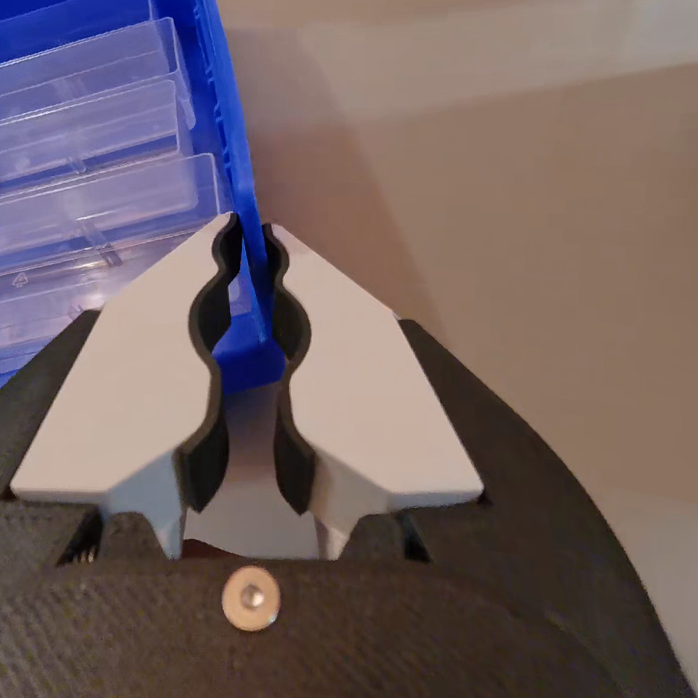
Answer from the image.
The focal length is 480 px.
<question>9 cm — is the surface at (250,437) closer than that to the camera? (yes/no)</question>
<answer>no</answer>
<question>Is the separation between the surface at (139,106) and the camera under 10 cm? (yes/no)</question>
<answer>no</answer>
<question>please estimate depth for the surface at (452,213)
Answer in cm.</question>
<answer>23</answer>
<question>Taking 37 cm as the threshold, is the surface at (486,366) beyond it from the camera? (yes/no)</question>
<answer>no</answer>
<question>The surface at (352,301) further away than the surface at (81,603)? (yes/no)</question>
<answer>yes</answer>
<question>Check whether the distance from the camera to the surface at (57,474) exceeds 3.2 cm. (yes/no)</question>
<answer>yes</answer>
